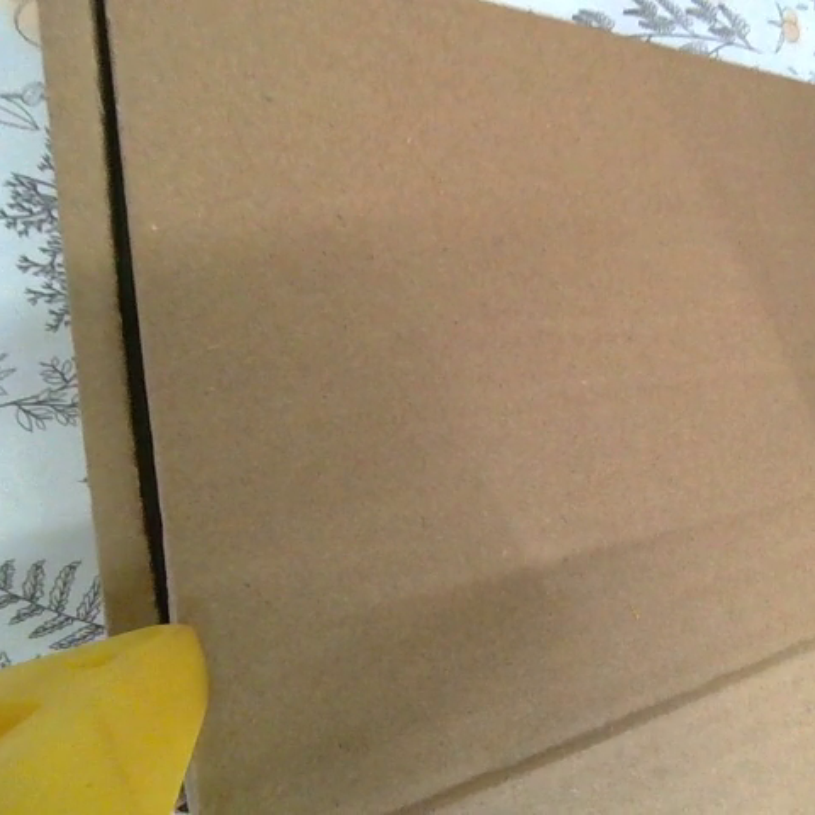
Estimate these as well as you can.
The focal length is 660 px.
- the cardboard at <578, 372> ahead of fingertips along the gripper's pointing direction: 70 mm
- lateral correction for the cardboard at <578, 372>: Right
